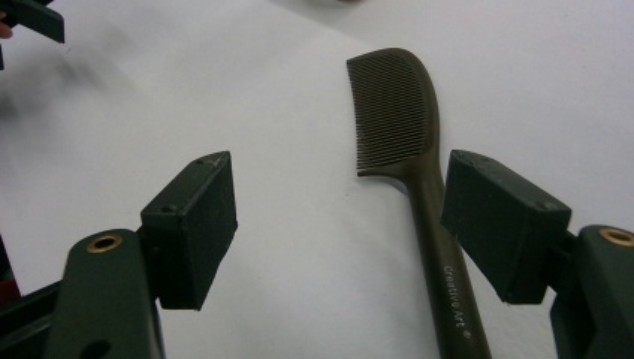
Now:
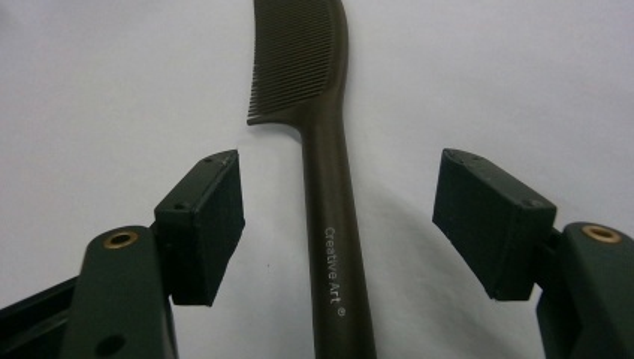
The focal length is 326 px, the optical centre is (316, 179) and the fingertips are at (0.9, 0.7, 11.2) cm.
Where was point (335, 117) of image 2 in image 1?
[437, 173]
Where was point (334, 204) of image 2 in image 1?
[448, 247]
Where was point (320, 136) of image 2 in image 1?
[427, 190]
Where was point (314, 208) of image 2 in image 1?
[429, 251]
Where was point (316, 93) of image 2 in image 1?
[416, 151]
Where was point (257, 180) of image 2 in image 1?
[368, 223]
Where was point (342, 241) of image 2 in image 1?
[457, 277]
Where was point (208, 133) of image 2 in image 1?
[320, 181]
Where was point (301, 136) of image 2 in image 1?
[407, 189]
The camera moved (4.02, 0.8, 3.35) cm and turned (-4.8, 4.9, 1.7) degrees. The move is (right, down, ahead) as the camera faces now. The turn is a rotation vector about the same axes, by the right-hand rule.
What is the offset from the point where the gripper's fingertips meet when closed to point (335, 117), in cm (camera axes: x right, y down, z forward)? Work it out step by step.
Match in image 1: (437, 173)
Lens distortion: small
Corrected for the turn = (437, 173) rotated by (4.8, -4.9, -1.7) degrees = (406, 143)
Shift in x = 406 - 335 = 71 px
Pixels from centre = 406 - 316 = 90 px
Depth = (focal length * move right - pixels from centre * move ahead) / shift = (326 * 4.02 - 90 * 3.35) / 71 = (1310.52 - 301.5) / 71 = 1009.02 / 71 = 14.2 cm
Right of the camera = (x - centre x) * depth / focal length = (335 - 316) * 14.2 / 326 = 0.8 cm
Down from the camera = (y - centre y) * depth / focal length = (117 - 179) * 14.2 / 326 = -2.7 cm
Offset = (right, down, depth) - fingertips = (0.8, -2.7, 14.2) - (0.9, 0.7, 11.2) = (-0.1, -3.4, 3.0) cm
Between the fingers? no
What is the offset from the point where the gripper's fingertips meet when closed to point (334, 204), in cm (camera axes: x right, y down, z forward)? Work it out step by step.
Match in image 1: (448, 247)
Lens distortion: small
Corrected for the turn = (448, 247) rotated by (4.8, -4.9, -1.7) degrees = (417, 214)
Shift in x = 417 - 334 = 83 px
Pixels from centre = 417 - 316 = 101 px
Depth = (focal length * move right - pixels from centre * move ahead) / shift = (326 * 4.02 - 101 * 3.35) / 83 = (1310.52 - 338.35) / 83 = 972.17 / 83 = 11.7 cm
Right of the camera = (x - centre x) * depth / focal length = (334 - 316) * 11.7 / 326 = 0.6 cm
Down from the camera = (y - centre y) * depth / focal length = (204 - 179) * 11.7 / 326 = 0.9 cm
Offset = (right, down, depth) - fingertips = (0.6, 0.9, 11.7) - (0.9, 0.7, 11.2) = (-0.3, 0.2, 0.5) cm
Between the fingers? yes
